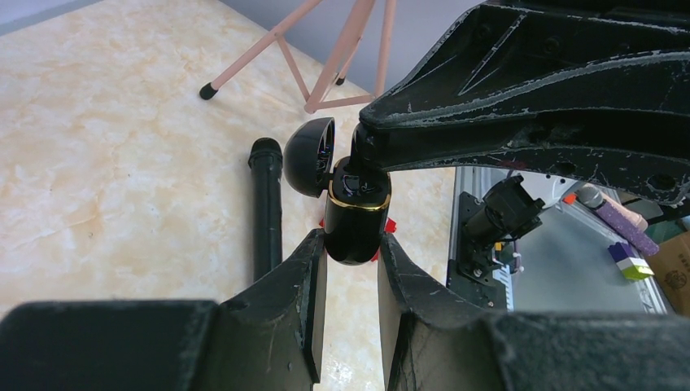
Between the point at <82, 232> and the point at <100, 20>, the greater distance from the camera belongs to the point at <100, 20>.
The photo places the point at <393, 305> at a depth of 0.086 meters.
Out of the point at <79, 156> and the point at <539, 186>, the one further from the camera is the point at <539, 186>.
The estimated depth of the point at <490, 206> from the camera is 0.566 meters.
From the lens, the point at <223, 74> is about 0.525 meters away.
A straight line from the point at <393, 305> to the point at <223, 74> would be 0.526 meters long.
